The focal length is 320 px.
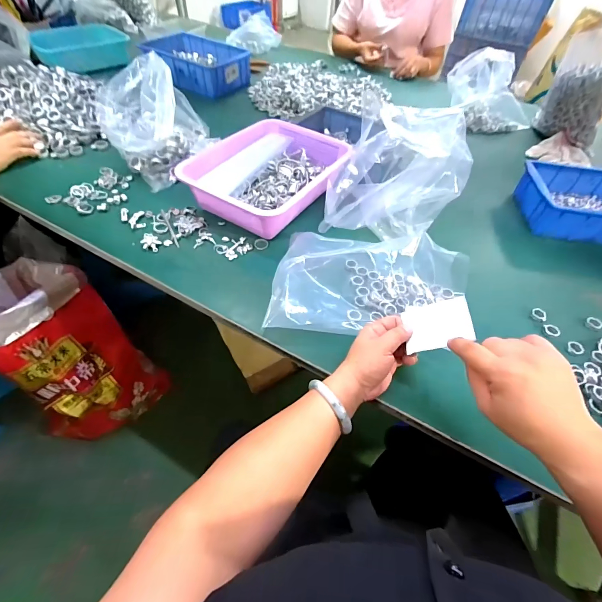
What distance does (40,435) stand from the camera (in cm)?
99.0

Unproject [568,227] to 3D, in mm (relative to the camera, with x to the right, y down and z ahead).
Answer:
(492, -136, 597)

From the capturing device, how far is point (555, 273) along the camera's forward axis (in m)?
0.607

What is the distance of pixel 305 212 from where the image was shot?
1.983 ft

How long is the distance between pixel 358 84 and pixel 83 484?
4.793ft

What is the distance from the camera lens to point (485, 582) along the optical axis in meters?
0.190

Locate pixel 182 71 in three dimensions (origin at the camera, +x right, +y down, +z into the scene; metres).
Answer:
(-0.332, -0.645, 0.911)

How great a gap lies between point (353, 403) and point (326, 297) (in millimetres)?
165

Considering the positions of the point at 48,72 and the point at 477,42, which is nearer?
the point at 48,72

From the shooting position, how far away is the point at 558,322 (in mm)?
490

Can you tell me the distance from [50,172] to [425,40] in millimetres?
1337

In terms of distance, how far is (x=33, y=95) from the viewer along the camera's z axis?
0.718 metres

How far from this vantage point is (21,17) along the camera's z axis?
0.928 metres

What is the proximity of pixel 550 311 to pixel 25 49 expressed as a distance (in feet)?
4.562

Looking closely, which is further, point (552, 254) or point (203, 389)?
point (203, 389)

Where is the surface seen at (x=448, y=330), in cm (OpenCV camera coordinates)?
(16.4, 3.3, 35.9)

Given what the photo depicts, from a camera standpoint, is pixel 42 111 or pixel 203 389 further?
pixel 203 389

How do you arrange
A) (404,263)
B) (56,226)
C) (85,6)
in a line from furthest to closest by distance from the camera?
1. (85,6)
2. (56,226)
3. (404,263)

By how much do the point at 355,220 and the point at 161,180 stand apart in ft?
1.329

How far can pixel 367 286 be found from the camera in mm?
508

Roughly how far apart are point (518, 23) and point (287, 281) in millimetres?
2662

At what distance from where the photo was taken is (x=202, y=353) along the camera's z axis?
3.786 ft

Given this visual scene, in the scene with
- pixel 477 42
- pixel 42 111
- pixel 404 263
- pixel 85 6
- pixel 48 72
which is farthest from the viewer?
pixel 477 42
